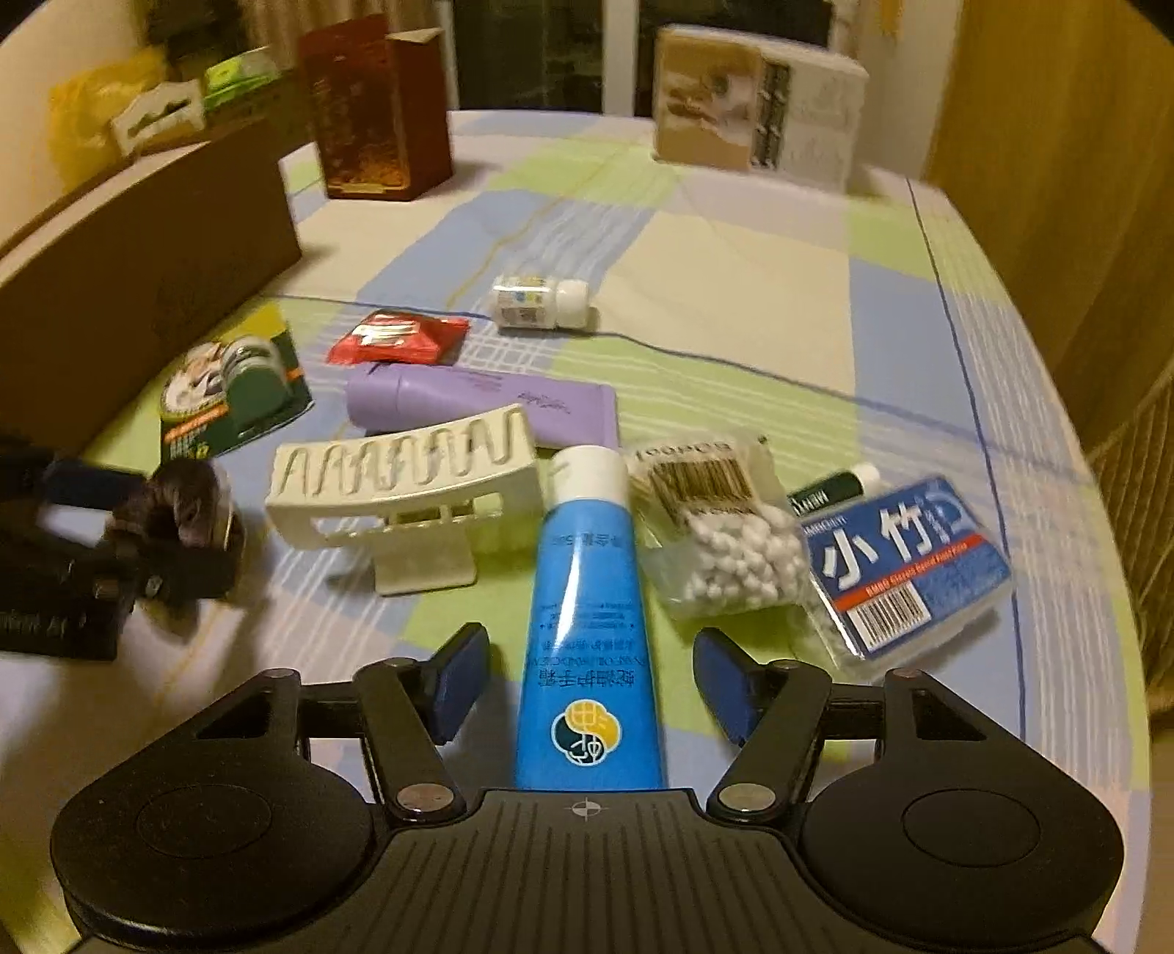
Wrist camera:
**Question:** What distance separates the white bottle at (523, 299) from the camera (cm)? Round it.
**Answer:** 25

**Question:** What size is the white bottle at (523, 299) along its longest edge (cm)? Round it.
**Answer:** 5

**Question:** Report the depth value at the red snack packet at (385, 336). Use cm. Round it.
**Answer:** 22

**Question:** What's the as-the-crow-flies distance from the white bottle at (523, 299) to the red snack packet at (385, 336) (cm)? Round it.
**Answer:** 7

